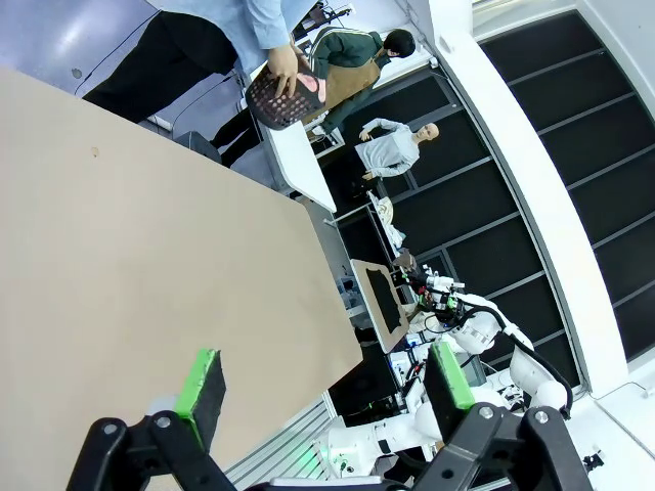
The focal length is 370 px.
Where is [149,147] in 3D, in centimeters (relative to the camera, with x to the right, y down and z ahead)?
(-32.4, -18.9, 61.1)

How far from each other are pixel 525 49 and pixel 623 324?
159.46 inches

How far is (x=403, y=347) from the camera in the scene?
2517 millimetres

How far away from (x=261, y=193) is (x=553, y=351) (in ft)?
15.766

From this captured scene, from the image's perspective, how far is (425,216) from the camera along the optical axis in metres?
5.135

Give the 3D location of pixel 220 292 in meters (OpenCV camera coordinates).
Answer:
(-0.194, 0.074, 0.656)

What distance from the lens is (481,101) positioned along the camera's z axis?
180.67 inches

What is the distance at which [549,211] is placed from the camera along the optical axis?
13.699 ft

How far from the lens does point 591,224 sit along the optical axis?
3.913m

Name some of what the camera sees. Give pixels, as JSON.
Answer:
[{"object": "basket", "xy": [274, 99]}, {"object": "towel", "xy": [308, 85]}]

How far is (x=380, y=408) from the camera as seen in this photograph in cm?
220.8

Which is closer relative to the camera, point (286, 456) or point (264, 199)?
point (286, 456)

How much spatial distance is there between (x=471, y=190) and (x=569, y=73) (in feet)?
7.742

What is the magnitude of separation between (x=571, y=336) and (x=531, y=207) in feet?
5.916

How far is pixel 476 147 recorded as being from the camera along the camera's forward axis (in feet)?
16.015

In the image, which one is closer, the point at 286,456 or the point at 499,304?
the point at 286,456

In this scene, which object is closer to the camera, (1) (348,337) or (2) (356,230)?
(1) (348,337)

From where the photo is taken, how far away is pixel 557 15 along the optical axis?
407.9 cm
